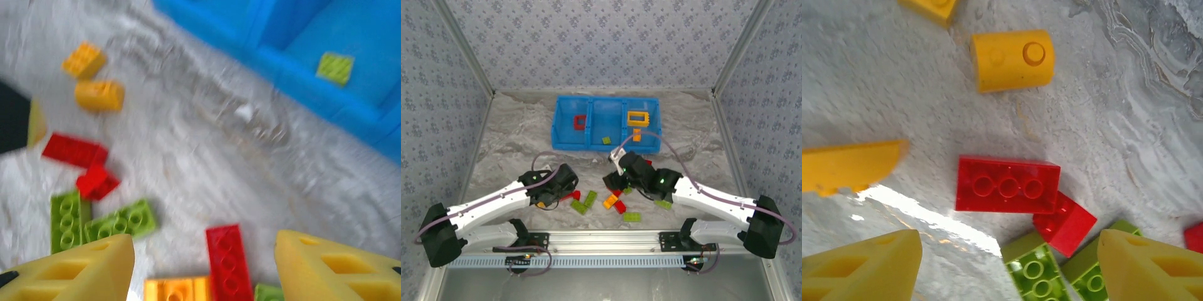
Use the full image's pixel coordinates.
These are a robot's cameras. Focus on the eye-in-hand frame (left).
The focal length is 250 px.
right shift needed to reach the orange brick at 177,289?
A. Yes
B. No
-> B.
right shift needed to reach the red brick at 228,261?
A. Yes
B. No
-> A.
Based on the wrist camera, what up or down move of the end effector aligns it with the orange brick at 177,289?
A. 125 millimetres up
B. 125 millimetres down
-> B.
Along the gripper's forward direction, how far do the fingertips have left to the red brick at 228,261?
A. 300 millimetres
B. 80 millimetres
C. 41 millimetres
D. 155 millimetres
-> B.
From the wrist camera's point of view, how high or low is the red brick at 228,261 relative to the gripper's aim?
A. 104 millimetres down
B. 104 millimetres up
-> A.
